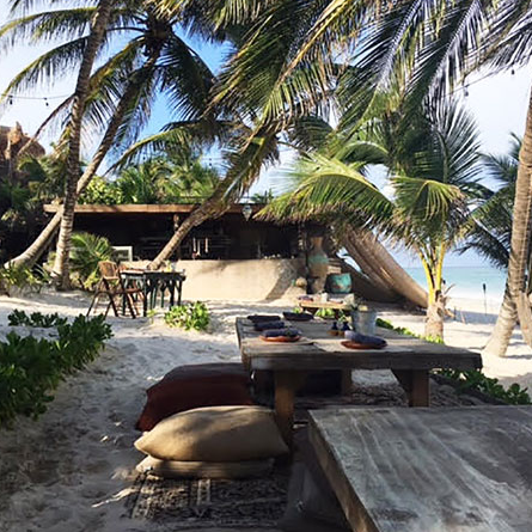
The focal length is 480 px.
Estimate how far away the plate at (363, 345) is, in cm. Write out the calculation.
Endpoints: (340, 343), (386, 346)
Real size ≈ 25.9 cm
Size in the image = sqrt((386 - 340)^2 + (346 - 343)^2) = 46 px
Depth = focal length * real size / size in the image = 480 * 25.9 / 46 = 270.3 cm
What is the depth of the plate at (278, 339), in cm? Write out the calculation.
Endpoints: (261, 339), (300, 339)
Real size ≈ 24.0 cm
Size in the image = 300 - 261 = 39 px
Depth = focal length * real size / size in the image = 480 * 24.0 / 39 = 295.4 cm
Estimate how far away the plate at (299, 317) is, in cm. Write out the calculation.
Endpoints: (283, 315), (313, 317)
Real size ≈ 28.1 cm
Size in the image = sqrt((313 - 283)^2 + (317 - 315)^2) = 30 px
Depth = focal length * real size / size in the image = 480 * 28.1 / 30 = 449.6 cm
